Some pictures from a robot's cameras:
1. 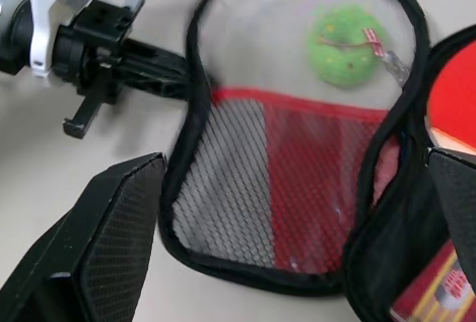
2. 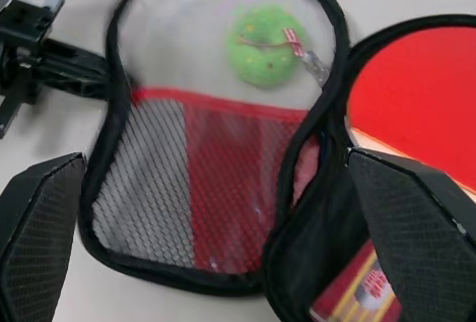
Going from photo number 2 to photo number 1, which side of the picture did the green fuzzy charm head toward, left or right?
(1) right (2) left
(1) right
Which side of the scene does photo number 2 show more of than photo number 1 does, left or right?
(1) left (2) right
(2) right
